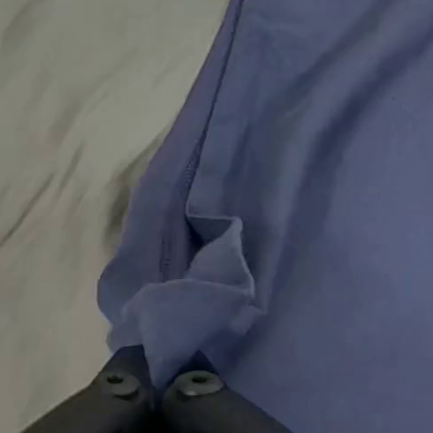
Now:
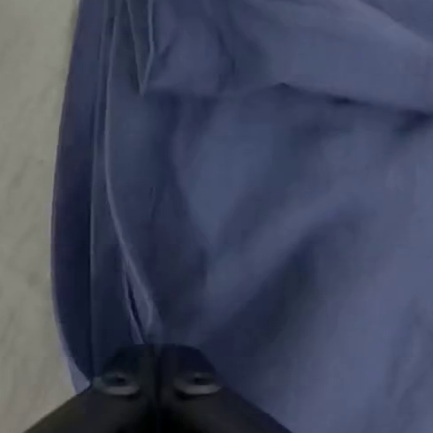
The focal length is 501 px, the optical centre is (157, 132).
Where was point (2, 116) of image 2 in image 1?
[174, 84]
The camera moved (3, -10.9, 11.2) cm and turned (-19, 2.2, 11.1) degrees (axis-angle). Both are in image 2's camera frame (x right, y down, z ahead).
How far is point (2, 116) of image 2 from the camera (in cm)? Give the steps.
Match in image 1: (174, 84)
Lens distortion: too large to triangulate
Depth by eye ≈ 13.9 cm
